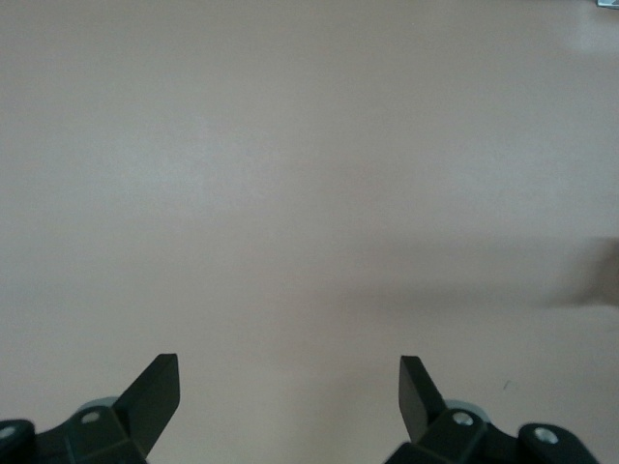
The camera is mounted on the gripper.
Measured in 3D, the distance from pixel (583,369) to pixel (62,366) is 92.5 centimetres.
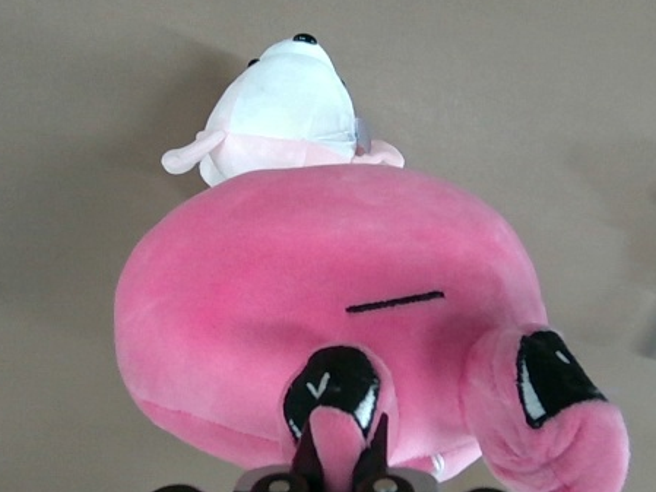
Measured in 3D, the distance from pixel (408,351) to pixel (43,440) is 47.3 centimetres.
